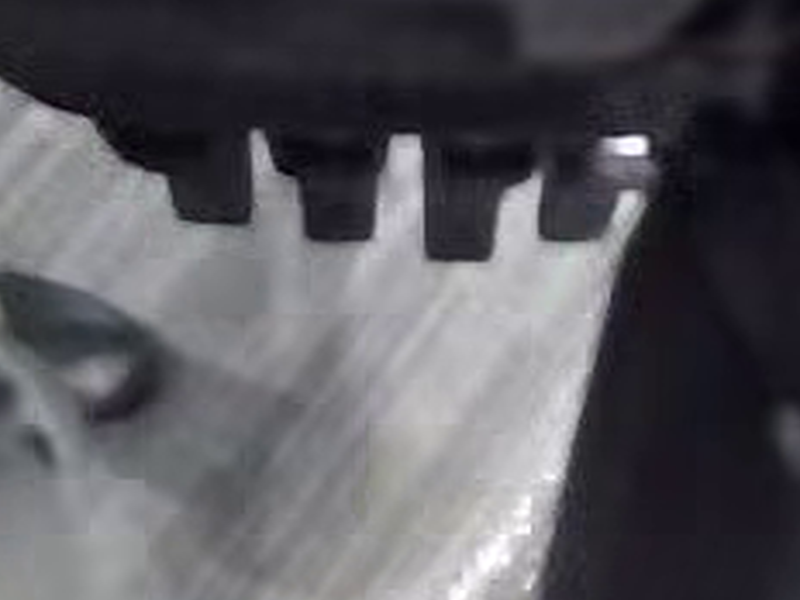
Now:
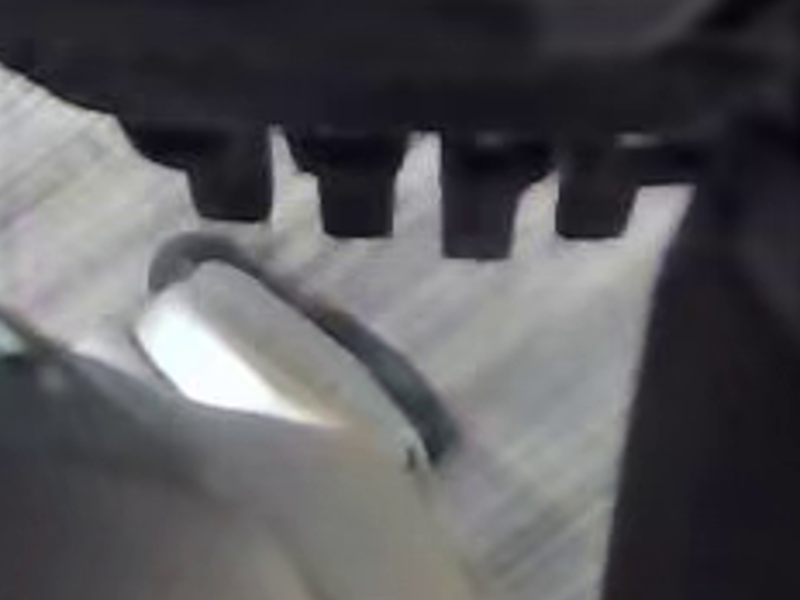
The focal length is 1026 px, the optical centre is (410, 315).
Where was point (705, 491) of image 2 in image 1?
on the gripper
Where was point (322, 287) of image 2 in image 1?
[4, 246]
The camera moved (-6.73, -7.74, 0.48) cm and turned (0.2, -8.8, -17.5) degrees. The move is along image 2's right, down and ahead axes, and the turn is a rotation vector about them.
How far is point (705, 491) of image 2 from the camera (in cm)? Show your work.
In image 1: it moves with the camera, so can't triangulate
Estimated depth ≈ 5.3 cm
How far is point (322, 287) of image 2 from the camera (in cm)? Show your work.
In image 1: (4, 246)
Lens distortion: small
With the camera's turn undone = (4, 246) rotated by (-0.2, 8.8, 17.5) degrees = (211, 162)
Parallax in y = 162 - 287 = -125 px
Pixels from centre = 162 - 315 = -153 px
Depth = (focal length × move down - pixels from centre × move ahead) / parallax = (1026 × (-7.74) - (-153) × 0.48) / (-125) = (-7941.24 - (-73.44)) / (-125) = -7867.8 / (-125) = 62.9 cm
